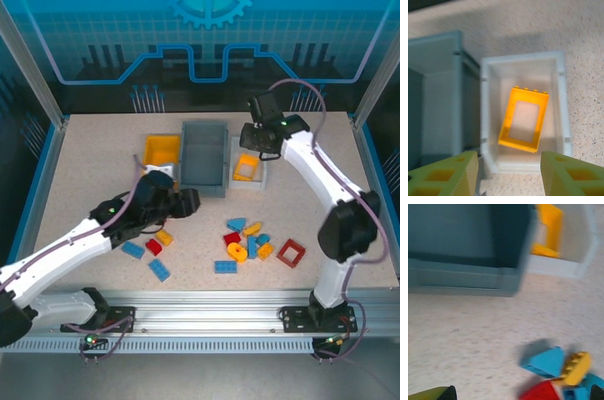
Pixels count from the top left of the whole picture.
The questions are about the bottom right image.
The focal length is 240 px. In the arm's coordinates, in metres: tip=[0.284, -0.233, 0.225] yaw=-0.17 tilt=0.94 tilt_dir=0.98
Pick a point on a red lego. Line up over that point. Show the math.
Red lego: at (539, 399)
Going straight down, the gripper lands at: (432, 398)
Gap right in the image ≈ 0.128 m
Gap up in the image ≈ 0.001 m
Image right, in the arm's axes = (cos(yaw), sin(yaw)) = (cos(-0.17), sin(-0.17)) = (0.986, -0.169)
Image up, in the arm's axes = (-sin(yaw), cos(yaw)) = (0.169, 0.986)
Move = gap right × image right + gap up × image up = 0.128 × (0.986, -0.169) + 0.001 × (0.169, 0.986) = (0.126, -0.021) m
Target = tip + move = (0.284, -0.233) + (0.126, -0.021) = (0.410, -0.254) m
Distance to move = √(0.126² + (-0.021)²) = 0.128 m
Lined up to begin with (within 0.02 m)? 0.128 ≥ 0.02, so no
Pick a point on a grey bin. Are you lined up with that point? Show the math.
Grey bin: at (452, 281)
Going straight down, the gripper lands at: (432, 398)
Gap right in the image ≈ -0.002 m
Gap up in the image ≈ 0.125 m
Image right, in the arm's axes = (cos(yaw), sin(yaw)) = (cos(-0.17), sin(-0.17)) = (0.986, -0.169)
Image up, in the arm's axes = (-sin(yaw), cos(yaw)) = (0.169, 0.986)
Move = gap right × image right + gap up × image up = -0.002 × (0.986, -0.169) + 0.125 × (0.169, 0.986) = (0.019, 0.124) m
Target = tip + move = (0.284, -0.233) + (0.019, 0.124) = (0.303, -0.109) m
Distance to move = √(0.019² + 0.124²) = 0.125 m
Lined up (within 0.02 m)? 0.125 ≥ 0.02, so no
